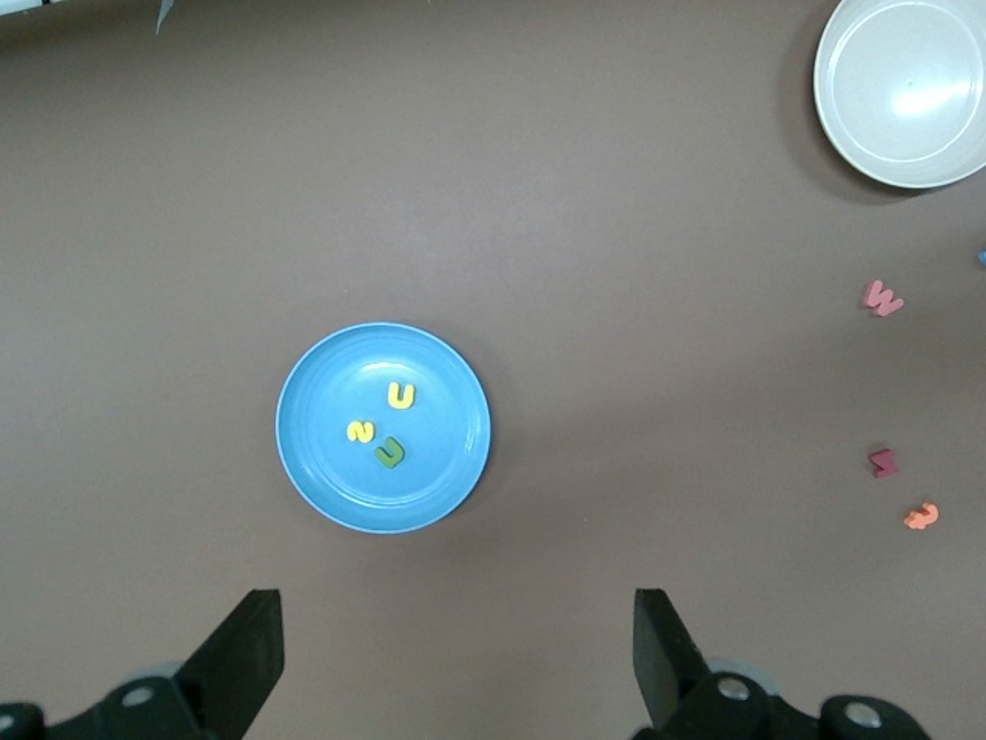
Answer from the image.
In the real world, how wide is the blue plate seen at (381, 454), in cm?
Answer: 19.7 cm or so.
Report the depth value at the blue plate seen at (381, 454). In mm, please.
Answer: It's roughly 564 mm from the lens.
